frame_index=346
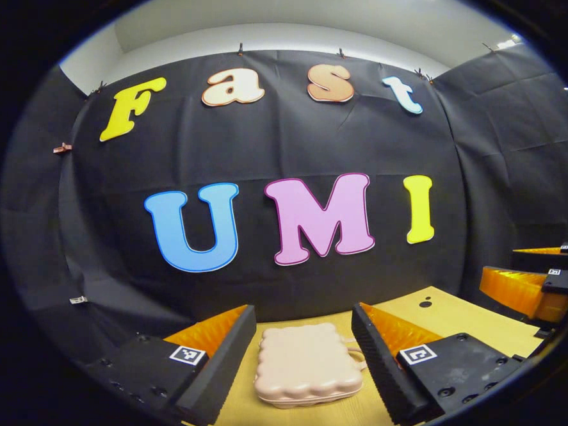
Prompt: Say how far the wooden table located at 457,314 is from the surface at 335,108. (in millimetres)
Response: 1011

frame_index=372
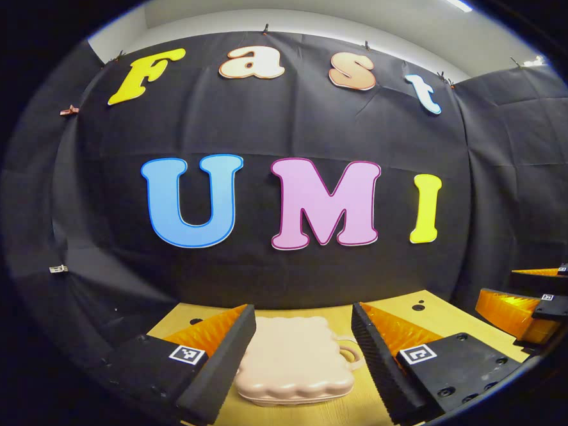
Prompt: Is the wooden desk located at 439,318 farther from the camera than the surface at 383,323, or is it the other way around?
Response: wooden desk located at 439,318

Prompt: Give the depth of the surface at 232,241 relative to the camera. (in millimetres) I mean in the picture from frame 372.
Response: 622

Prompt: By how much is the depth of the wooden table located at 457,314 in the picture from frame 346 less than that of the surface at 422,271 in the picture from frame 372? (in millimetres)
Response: 204

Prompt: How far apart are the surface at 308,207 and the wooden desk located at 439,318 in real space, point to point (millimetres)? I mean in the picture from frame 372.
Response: 683

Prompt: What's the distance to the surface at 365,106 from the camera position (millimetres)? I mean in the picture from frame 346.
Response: 686

